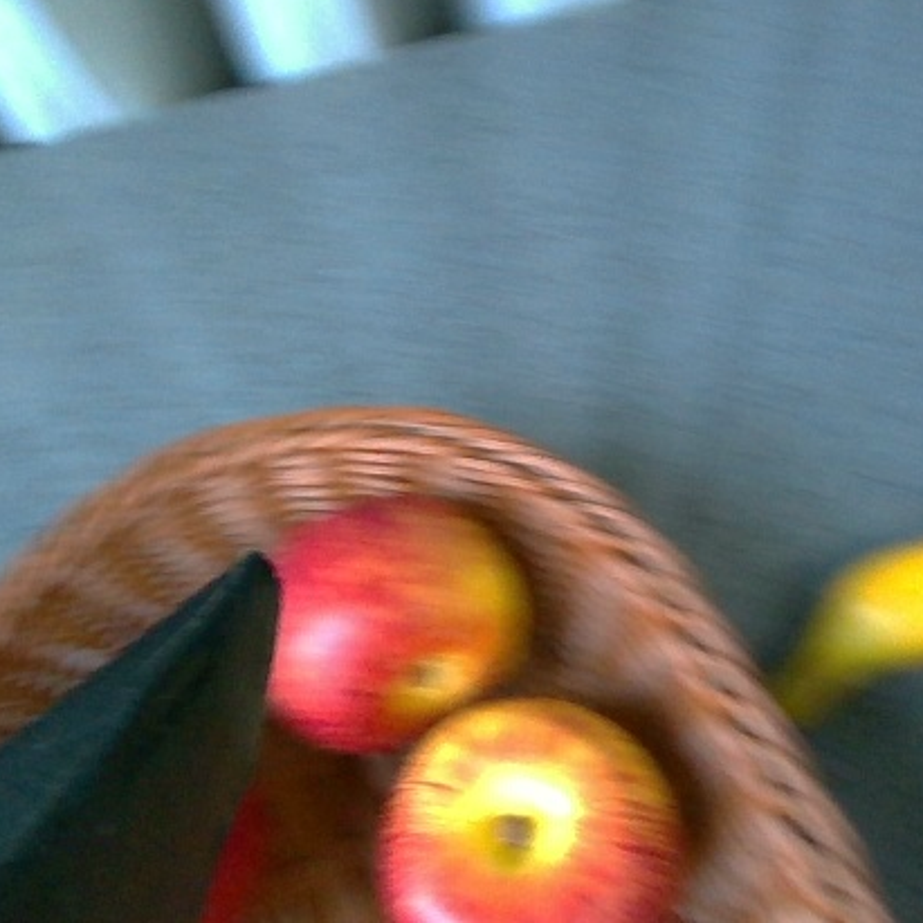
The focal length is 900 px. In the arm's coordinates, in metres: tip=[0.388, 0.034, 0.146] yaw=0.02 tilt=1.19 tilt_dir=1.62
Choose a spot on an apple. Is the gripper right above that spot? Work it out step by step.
Apple: pixel (531, 811)
Going straight down, the gripper lands at: (596, 843)
Offset right in the image: about -0.015 m
Offset up in the image: about 0.006 m
Image right, in the arm's axes = (cos(yaw), sin(yaw)) = (cos(0.02), sin(0.02)) = (1.000, 0.020)
Image up, in the arm's axes = (-sin(yaw), cos(yaw)) = (-0.020, 1.000)
Move = offset right * image right + offset up * image up = -0.015 * (1.000, 0.020) + 0.006 * (-0.020, 1.000) = (-0.015, 0.006) m
Goal = tip + move = (0.388, 0.034) + (-0.015, 0.006) = (0.373, 0.040) m
Distance to move = sqrt((-0.015)^2 + 0.006^2) = 0.016 m
Lined up (within 0.02 m)? 0.016 < 0.02, so yes
